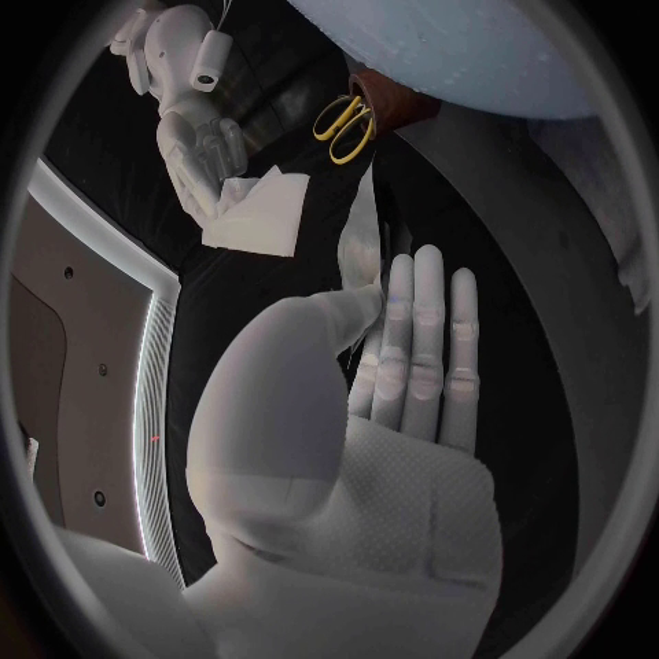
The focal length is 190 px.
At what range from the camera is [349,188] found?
73.7 centimetres

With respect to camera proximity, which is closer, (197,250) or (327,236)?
(327,236)

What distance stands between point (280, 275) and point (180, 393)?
86.9cm

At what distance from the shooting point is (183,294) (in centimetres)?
114.6

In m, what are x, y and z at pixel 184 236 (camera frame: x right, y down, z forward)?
(-1.059, -0.538, 1.022)

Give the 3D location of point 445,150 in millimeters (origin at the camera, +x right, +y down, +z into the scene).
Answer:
(181, -229, 207)

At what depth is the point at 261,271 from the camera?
82.1 centimetres

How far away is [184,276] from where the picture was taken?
1214mm

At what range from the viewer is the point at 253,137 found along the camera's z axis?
785mm

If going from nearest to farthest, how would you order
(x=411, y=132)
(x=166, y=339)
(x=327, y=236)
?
(x=411, y=132), (x=327, y=236), (x=166, y=339)

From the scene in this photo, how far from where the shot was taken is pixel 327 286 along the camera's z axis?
0.66 metres

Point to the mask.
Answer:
[262, 212]

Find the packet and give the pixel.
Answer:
[360, 240]

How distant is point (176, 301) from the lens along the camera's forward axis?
1.14 m

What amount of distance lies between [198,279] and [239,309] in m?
0.60

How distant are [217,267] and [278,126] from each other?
76.4 cm

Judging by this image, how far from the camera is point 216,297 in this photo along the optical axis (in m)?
0.93

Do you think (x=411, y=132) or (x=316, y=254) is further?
(x=316, y=254)

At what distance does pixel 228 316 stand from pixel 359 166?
869 mm
